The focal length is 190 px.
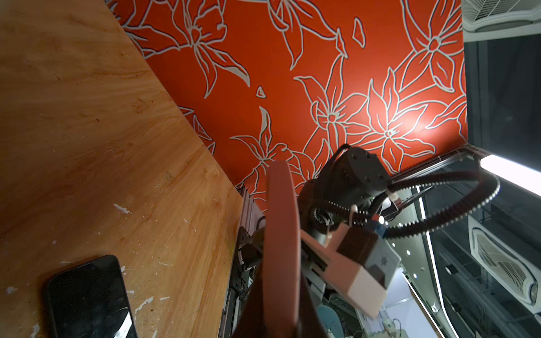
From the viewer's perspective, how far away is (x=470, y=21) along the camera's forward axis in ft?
5.350

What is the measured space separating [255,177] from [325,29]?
571 millimetres

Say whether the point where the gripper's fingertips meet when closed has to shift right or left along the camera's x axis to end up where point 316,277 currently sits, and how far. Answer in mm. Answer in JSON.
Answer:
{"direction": "right", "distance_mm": 40}

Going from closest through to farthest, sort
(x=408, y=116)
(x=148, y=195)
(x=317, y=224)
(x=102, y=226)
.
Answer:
(x=317, y=224) < (x=102, y=226) < (x=148, y=195) < (x=408, y=116)

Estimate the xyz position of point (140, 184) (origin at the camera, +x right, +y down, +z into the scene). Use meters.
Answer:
(-0.263, 0.040, 0.370)

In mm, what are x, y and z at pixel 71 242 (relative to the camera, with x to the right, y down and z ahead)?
(-261, 97, 244)

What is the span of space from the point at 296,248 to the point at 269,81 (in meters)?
0.678

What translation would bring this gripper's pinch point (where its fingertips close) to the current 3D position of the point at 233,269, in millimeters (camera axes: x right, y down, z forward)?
(-113, 223, 426)

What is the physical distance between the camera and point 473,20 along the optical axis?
160.6 centimetres

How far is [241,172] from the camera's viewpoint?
2.698 feet

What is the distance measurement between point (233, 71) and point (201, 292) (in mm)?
607

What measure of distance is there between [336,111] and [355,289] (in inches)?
26.71

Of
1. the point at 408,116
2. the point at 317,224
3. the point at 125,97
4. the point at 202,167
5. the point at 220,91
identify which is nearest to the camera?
the point at 317,224

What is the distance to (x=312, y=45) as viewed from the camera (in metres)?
0.629

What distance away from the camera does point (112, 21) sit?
49.9 centimetres

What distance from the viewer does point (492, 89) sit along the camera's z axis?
2202 millimetres

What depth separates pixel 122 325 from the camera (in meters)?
0.248

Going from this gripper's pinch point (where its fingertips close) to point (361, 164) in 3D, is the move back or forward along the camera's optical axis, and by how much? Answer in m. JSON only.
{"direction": "forward", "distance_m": 0.118}

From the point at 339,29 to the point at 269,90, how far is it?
0.287 metres

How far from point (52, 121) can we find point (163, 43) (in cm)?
45.3

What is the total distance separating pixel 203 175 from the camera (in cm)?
58.5

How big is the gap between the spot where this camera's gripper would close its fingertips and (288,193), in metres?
0.046

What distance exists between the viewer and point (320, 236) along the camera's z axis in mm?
224

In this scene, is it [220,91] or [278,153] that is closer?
[220,91]

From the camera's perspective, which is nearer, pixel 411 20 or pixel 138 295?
pixel 138 295

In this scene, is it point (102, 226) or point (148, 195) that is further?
point (148, 195)

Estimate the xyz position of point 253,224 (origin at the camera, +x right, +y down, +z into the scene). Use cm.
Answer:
(-8.5, 23.3, 76.6)
